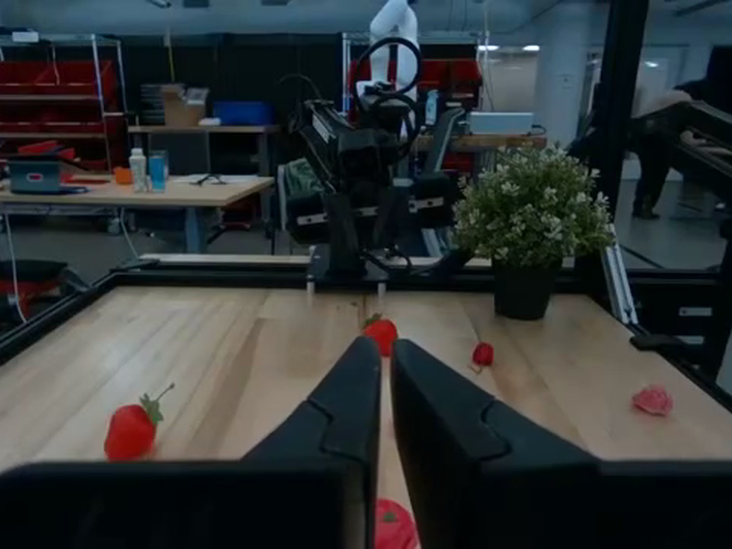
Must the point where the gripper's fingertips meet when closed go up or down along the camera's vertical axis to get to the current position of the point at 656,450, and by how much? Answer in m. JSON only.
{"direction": "down", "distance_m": 0.122}

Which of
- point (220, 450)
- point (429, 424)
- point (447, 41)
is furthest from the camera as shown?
point (447, 41)

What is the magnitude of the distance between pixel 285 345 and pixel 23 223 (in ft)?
14.92

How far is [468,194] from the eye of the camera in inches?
24.24

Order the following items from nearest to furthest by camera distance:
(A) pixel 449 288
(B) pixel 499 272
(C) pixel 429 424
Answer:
(C) pixel 429 424, (B) pixel 499 272, (A) pixel 449 288

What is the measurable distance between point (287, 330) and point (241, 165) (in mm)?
3331

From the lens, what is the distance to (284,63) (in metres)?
3.84

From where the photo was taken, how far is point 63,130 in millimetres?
3512

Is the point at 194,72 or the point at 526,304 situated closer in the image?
the point at 526,304

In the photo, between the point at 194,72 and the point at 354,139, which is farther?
the point at 194,72

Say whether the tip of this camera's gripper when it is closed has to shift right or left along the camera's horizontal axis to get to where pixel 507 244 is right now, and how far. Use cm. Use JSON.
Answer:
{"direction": "right", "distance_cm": 16.0}

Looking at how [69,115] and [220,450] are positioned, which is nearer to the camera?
[220,450]

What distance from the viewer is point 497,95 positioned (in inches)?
169.59

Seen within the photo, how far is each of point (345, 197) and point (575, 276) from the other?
402 mm

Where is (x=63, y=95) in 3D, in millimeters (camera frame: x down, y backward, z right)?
(-1323, -3505, -2231)

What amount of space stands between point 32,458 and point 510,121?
241.6 centimetres

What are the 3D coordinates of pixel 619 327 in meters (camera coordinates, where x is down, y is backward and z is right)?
(0.067, -0.644, 0.323)

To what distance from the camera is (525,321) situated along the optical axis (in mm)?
660

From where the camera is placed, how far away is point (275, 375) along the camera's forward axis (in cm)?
50.3

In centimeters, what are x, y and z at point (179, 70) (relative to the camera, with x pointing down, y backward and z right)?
(-159.4, -378.5, -146.3)

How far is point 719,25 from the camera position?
4178mm

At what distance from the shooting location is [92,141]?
11.704 ft

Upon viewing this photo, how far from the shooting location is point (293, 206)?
0.59 metres

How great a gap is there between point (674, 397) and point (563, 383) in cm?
10.0

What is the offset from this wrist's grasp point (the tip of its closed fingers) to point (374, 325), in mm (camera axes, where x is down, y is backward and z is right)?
(38, -453, 5)

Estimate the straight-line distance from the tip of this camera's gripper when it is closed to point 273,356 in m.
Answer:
0.45

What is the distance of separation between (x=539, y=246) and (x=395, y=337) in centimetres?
19.7
